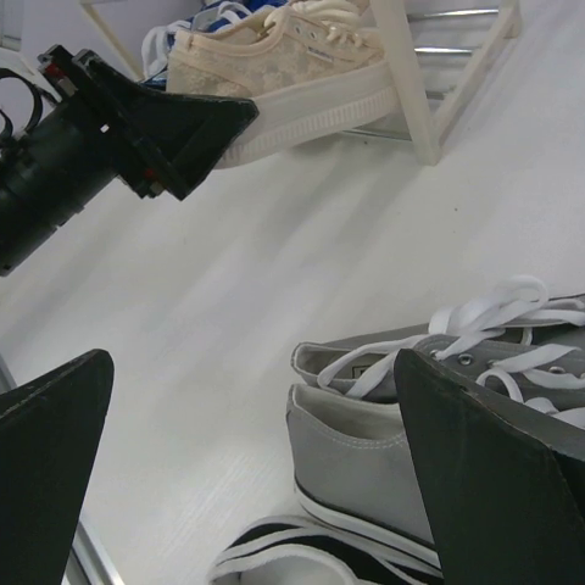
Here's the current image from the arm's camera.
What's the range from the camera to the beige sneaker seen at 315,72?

approximately 35.0 centimetres

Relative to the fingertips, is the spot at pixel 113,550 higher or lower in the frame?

lower

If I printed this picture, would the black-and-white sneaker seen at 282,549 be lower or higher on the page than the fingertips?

lower

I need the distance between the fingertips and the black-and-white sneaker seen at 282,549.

approximately 17.1 centimetres

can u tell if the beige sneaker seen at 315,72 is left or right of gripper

right

